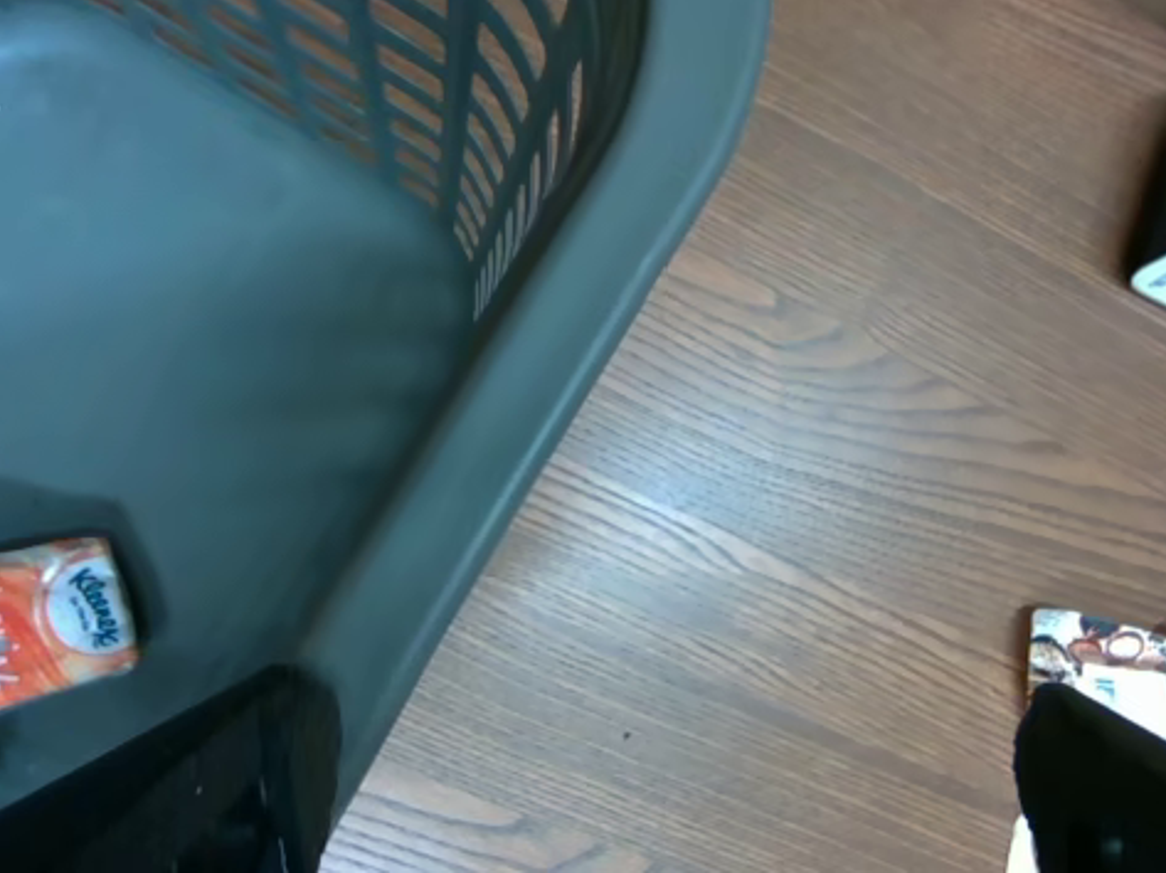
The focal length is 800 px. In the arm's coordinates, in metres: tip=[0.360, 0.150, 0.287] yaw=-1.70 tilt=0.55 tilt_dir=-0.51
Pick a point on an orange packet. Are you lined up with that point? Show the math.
Orange packet: at (6, 627)
Going straight down, the gripper lands at: (526, 531)
Offset right in the picture ≈ -0.183 m
Offset up in the picture ≈ -0.028 m
Picture right, in the arm's axes = (cos(yaw), sin(yaw)) = (cos(-1.70), sin(-1.70)) = (-0.129, -0.992)
Picture up, in the arm's axes = (-sin(yaw), cos(yaw)) = (0.992, -0.129)
Move = offset right × picture right + offset up × picture up = -0.183 × (-0.129, -0.992) + (-0.028) × (0.992, -0.129) = (-0.004, 0.185) m
Target = tip + move = (0.360, 0.150) + (-0.004, 0.185) = (0.356, 0.335) m
Distance to move = √((-0.004)² + 0.185²) = 0.185 m
Lined up (within 0.02 m)? 0.185 ≥ 0.02, so no
